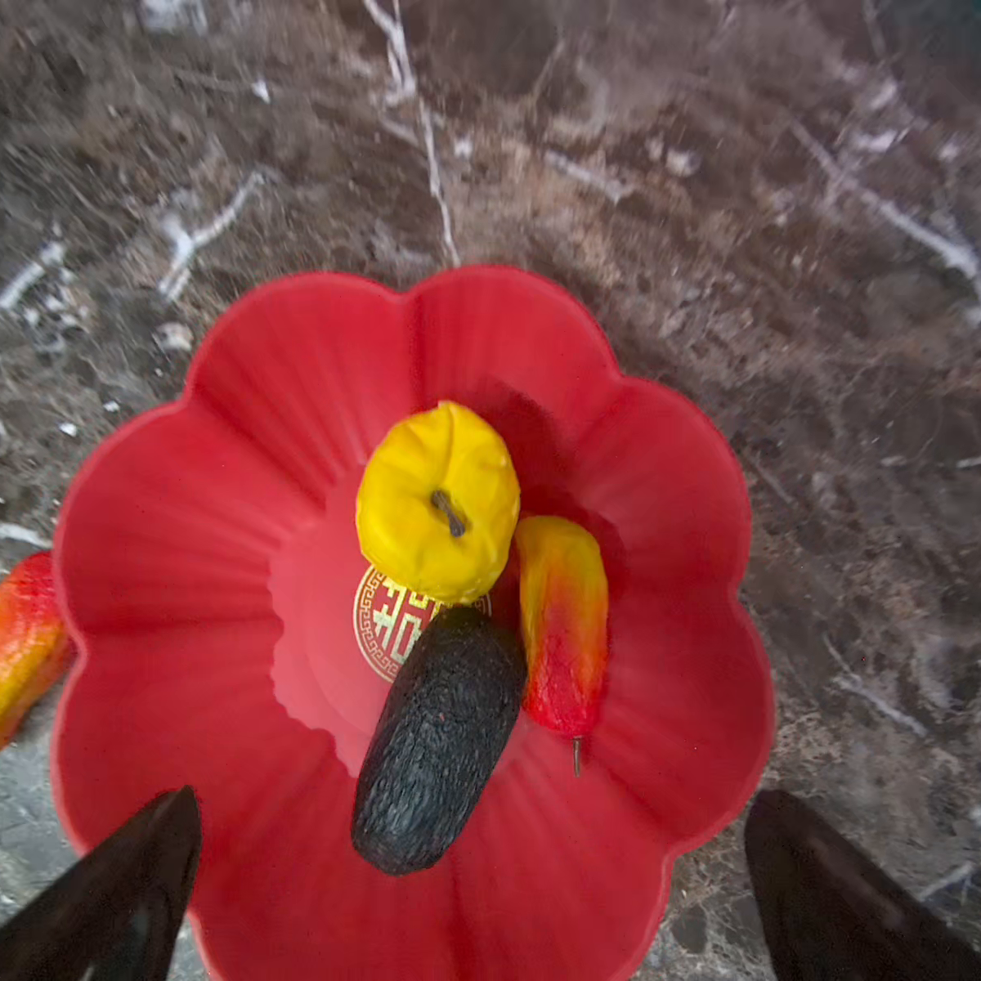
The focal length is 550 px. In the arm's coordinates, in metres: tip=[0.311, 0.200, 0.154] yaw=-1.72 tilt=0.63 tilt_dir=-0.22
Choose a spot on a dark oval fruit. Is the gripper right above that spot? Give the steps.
Dark oval fruit: pixel (450, 713)
Spot straight below the gripper: (449, 705)
Error right in the picture ≈ 0.000 m
Error up in the picture ≈ -0.003 m
Picture right, in the arm's axes = (cos(yaw), sin(yaw)) = (cos(-1.72), sin(-1.72)) = (-0.149, -0.989)
Picture up, in the arm's axes = (-sin(yaw), cos(yaw)) = (0.989, -0.149)
Move = error right × picture right + error up × picture up = 0.000 × (-0.149, -0.989) + (-0.003) × (0.989, -0.149) = (-0.003, 0.000) m
New position = tip + move = (0.311, 0.200) + (-0.003, 0.000) = (0.308, 0.200) m
Length of the move = √((-0.003)² + 0.000²) = 0.003 m
Lined up (within 0.02 m)? 0.003 < 0.02, so yes
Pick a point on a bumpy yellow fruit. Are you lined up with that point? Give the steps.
Bumpy yellow fruit: pixel (439, 481)
Spot straight below the gripper: (449, 705)
Error right in the picture ≈ -0.004 m
Error up in the picture ≈ 0.070 m
Picture right, in the arm's axes = (cos(yaw), sin(yaw)) = (cos(-1.72), sin(-1.72)) = (-0.149, -0.989)
Picture up, in the arm's axes = (-sin(yaw), cos(yaw)) = (0.989, -0.149)
Move = error right × picture right + error up × picture up = -0.004 × (-0.149, -0.989) + 0.070 × (0.989, -0.149) = (0.070, -0.006) m
New position = tip + move = (0.311, 0.200) + (0.070, -0.006) = (0.381, 0.194) m
Length of the move = √(0.070² + (-0.006)²) = 0.070 m
Lined up (within 0.02 m)? 0.070 ≥ 0.02, so no
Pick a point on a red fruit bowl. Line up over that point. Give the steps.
Red fruit bowl: pixel (238, 624)
Spot straight below the gripper: (449, 705)
Error right in the picture ≈ -0.085 m
Error up in the picture ≈ 0.024 m
Picture right, in the arm's axes = (cos(yaw), sin(yaw)) = (cos(-1.72), sin(-1.72)) = (-0.149, -0.989)
Picture up, in the arm's axes = (-sin(yaw), cos(yaw)) = (0.989, -0.149)
Move = error right × picture right + error up × picture up = -0.085 × (-0.149, -0.989) + 0.024 × (0.989, -0.149) = (0.036, 0.080) m
New position = tip + move = (0.311, 0.200) + (0.036, 0.080) = (0.347, 0.280) m
Length of the move = √(0.036² + 0.080²) = 0.088 m
Lined up before moving (within 0.02 m)? 0.088 ≥ 0.02, so no
